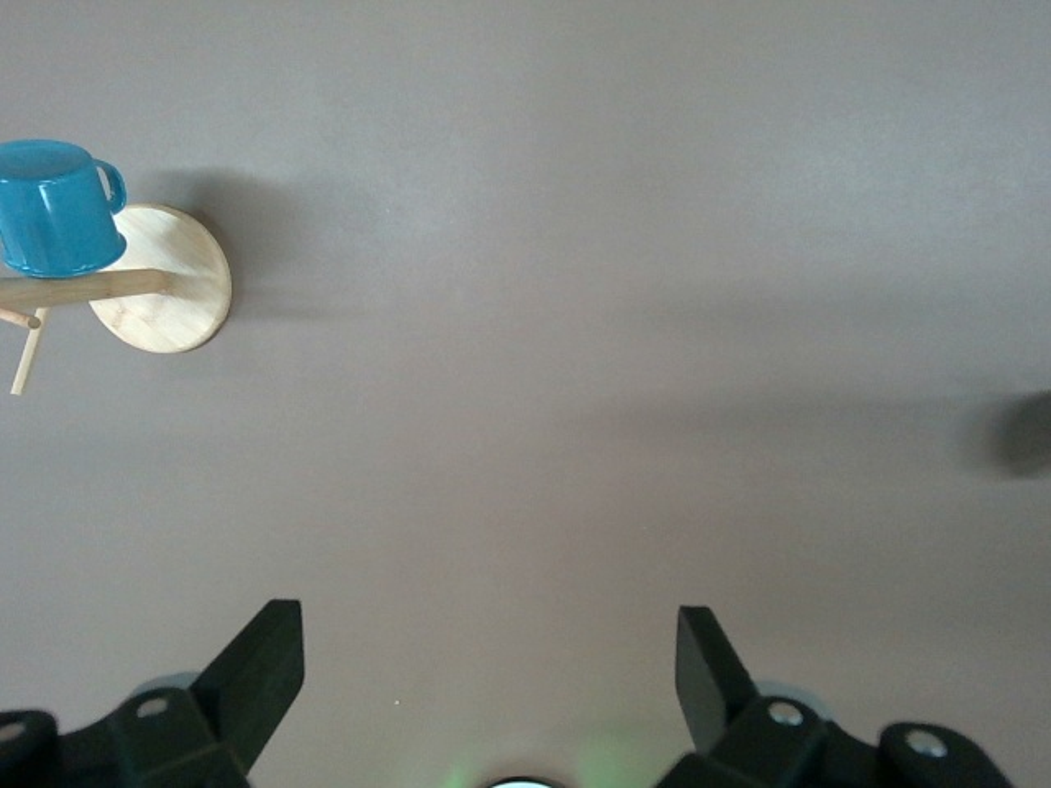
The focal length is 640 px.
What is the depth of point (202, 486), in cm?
62.4
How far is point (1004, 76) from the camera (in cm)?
52.0
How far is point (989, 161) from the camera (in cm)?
53.6
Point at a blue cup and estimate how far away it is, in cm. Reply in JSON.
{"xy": [59, 233], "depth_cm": 42.1}
